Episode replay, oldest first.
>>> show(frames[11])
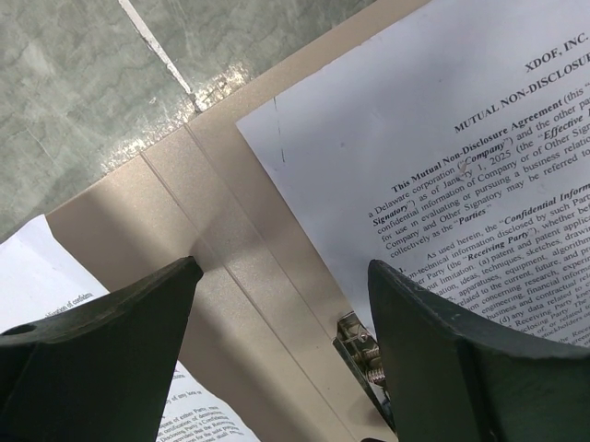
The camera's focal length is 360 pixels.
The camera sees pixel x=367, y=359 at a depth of 16.7 centimetres.
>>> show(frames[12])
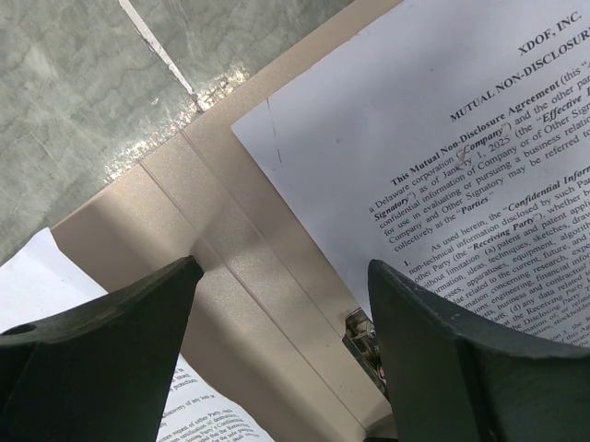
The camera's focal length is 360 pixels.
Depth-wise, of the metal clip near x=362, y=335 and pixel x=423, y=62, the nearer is pixel x=423, y=62.
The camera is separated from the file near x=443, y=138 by 13.1 centimetres.
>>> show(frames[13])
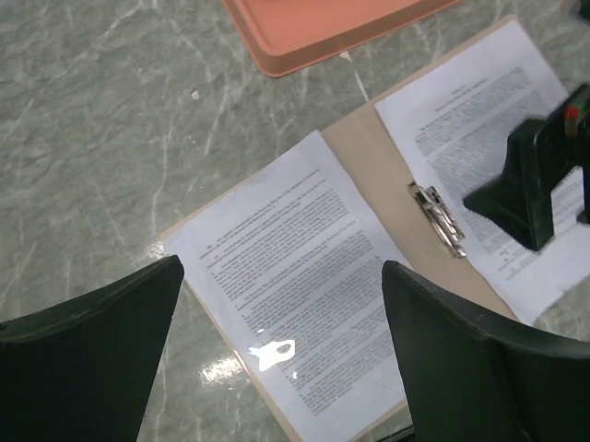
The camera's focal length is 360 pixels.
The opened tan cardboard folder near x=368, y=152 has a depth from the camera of 40.9 centimetres.
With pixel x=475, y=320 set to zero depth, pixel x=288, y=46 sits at 29.0 centimetres.
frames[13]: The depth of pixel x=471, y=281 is 40.6 centimetres.
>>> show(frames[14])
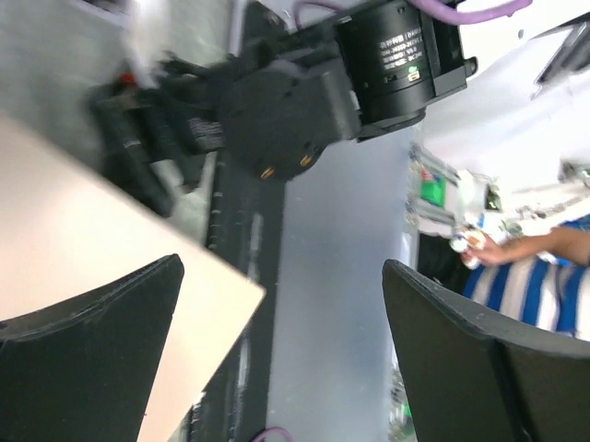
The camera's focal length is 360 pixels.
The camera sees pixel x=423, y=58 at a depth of 22.6 centimetres.
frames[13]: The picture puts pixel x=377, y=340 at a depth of 39.8 centimetres.
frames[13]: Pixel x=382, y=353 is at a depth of 39.8 centimetres.
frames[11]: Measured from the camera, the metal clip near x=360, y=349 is 16.5 centimetres away.
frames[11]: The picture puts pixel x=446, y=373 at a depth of 7.2 centimetres.
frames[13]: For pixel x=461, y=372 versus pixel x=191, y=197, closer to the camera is pixel x=461, y=372.
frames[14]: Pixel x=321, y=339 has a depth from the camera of 58.7 centimetres.
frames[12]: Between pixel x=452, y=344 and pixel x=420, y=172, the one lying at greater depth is pixel x=420, y=172.
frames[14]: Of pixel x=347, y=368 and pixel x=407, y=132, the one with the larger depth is pixel x=407, y=132.
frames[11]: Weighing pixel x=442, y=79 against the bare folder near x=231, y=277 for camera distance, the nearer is pixel x=442, y=79.
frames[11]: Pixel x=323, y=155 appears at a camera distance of 13.3 centimetres.
